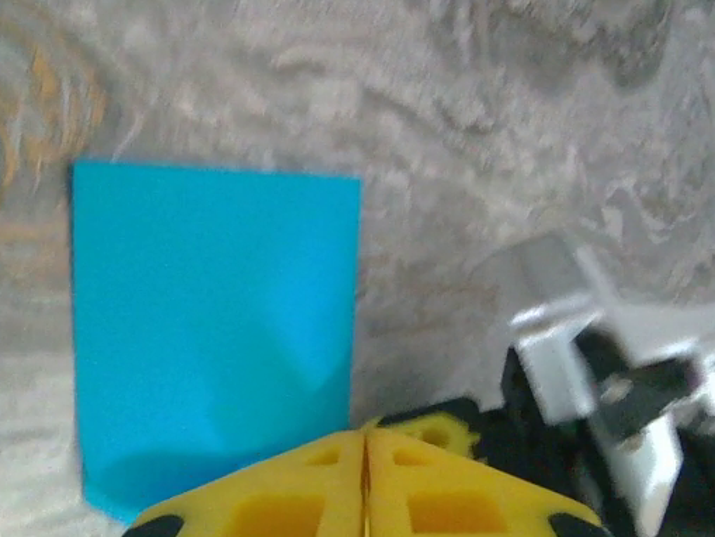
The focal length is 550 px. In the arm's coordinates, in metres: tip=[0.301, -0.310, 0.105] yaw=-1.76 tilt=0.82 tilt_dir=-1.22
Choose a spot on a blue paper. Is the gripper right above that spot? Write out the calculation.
Blue paper: at (217, 274)
Where the gripper would land: (155, 361)
Error right in the image ≈ 0.019 m
Error up in the image ≈ 0.023 m
Image right, in the arm's axes = (cos(yaw), sin(yaw)) = (cos(-1.76), sin(-1.76)) = (-0.188, -0.982)
Image up, in the arm's axes = (-sin(yaw), cos(yaw)) = (0.982, -0.188)
Move = error right × image right + error up × image up = 0.019 × (-0.188, -0.982) + 0.023 × (0.982, -0.188) = (0.019, -0.023) m
Goal = tip + move = (0.301, -0.310) + (0.019, -0.023) = (0.320, -0.333) m
Distance to move = √(0.019² + (-0.023)²) = 0.030 m
Lined up (within 0.02 m)? 0.030 ≥ 0.02, so no
